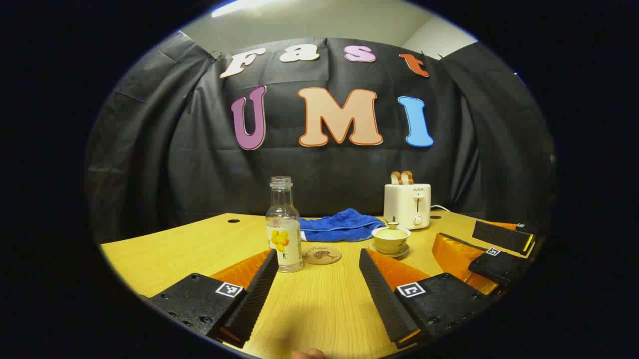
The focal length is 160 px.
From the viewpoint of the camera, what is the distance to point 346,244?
1.284ft

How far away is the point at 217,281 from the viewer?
64 mm

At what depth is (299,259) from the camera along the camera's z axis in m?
0.263

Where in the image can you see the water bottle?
(283, 227)

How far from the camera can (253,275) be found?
0.088 metres

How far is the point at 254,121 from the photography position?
597 mm

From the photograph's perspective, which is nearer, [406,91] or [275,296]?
[275,296]

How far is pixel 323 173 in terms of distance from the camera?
0.645 m

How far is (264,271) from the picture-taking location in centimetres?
9.7

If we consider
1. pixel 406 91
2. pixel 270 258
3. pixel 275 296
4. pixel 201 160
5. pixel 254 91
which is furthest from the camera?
pixel 201 160

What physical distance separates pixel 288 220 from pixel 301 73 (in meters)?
0.767

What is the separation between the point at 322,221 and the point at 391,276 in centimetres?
45.5

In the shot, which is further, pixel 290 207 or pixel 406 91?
pixel 406 91

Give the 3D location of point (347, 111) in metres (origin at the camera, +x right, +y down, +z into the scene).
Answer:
(0.118, -0.330, 0.596)

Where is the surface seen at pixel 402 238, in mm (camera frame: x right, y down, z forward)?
(161, 123, 261)

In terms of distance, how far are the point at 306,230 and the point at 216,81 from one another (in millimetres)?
1050

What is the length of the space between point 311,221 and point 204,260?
0.366 m

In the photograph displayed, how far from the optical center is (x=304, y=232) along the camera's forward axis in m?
0.434
